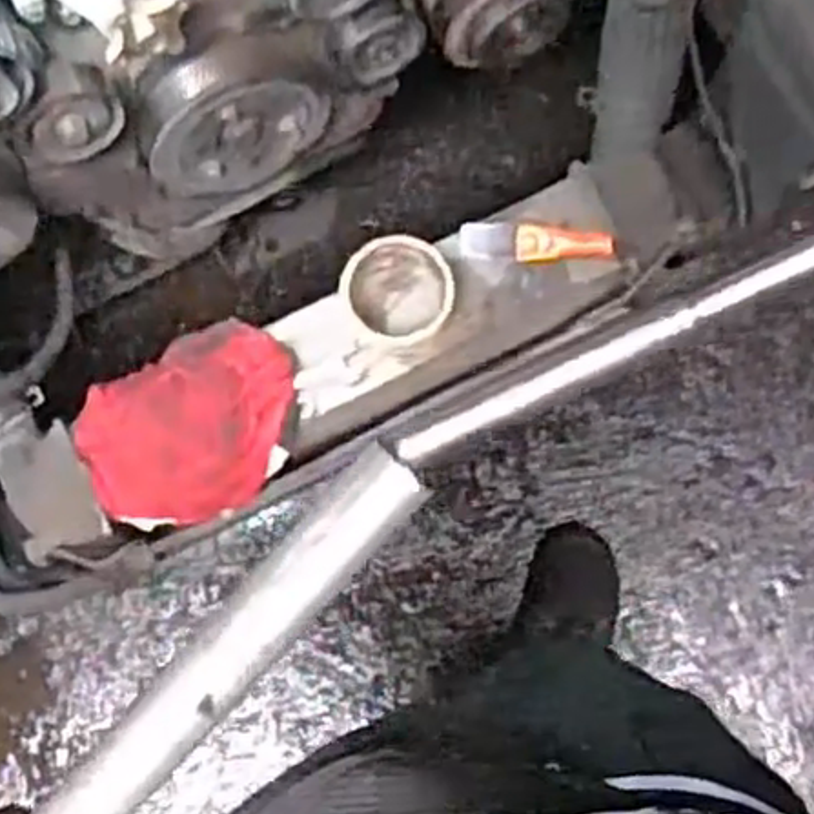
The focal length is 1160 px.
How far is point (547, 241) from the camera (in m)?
0.964
